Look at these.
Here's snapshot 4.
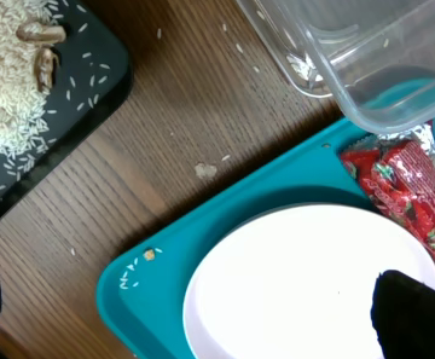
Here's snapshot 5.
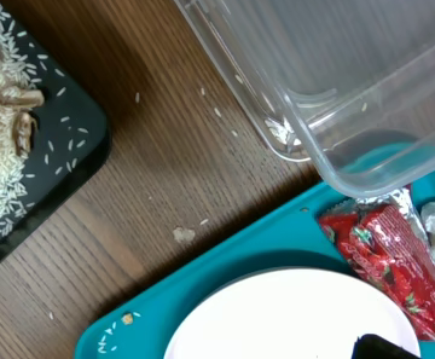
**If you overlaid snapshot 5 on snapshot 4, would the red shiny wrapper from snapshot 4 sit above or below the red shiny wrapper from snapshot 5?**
above

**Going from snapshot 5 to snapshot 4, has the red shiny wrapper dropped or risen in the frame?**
risen

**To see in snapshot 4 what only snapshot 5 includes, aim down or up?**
up

